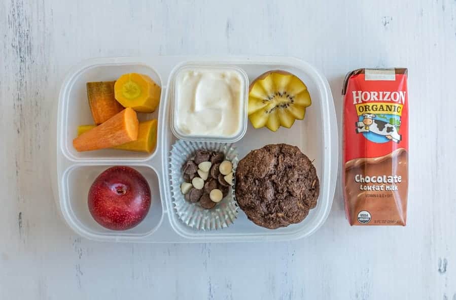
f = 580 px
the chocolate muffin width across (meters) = 0.065
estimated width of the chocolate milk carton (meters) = 0.052
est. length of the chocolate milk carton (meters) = 0.125
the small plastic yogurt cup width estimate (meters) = 0.060
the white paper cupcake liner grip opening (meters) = 0.052
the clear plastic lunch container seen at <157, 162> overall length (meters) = 0.236
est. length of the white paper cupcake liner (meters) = 0.074
